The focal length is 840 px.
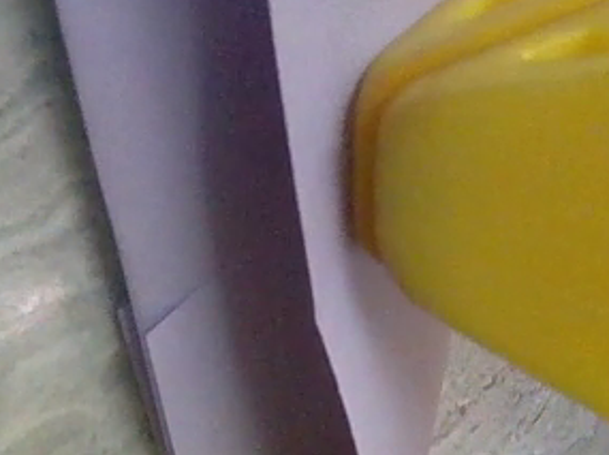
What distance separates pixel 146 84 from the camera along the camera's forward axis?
0.061m

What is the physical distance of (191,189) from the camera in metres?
0.065

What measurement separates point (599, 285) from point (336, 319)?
0.80 inches

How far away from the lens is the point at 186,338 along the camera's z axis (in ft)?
0.227

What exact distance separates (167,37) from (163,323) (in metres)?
0.022

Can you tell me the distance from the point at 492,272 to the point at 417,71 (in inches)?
0.61

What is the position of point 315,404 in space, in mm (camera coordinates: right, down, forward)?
(1, 17, 81)

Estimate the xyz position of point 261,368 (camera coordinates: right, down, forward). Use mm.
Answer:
(-4, 13, 75)

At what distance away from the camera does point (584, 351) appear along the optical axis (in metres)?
0.053

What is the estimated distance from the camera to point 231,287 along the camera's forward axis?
0.232 ft

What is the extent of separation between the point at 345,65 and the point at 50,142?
2.1cm

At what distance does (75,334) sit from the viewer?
65 millimetres

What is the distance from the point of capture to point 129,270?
65 mm

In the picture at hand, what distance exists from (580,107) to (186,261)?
0.110 ft

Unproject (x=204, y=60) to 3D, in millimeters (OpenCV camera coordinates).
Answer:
(-7, -12, 63)

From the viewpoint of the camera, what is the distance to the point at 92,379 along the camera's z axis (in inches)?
2.62

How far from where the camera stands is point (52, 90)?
0.060 meters
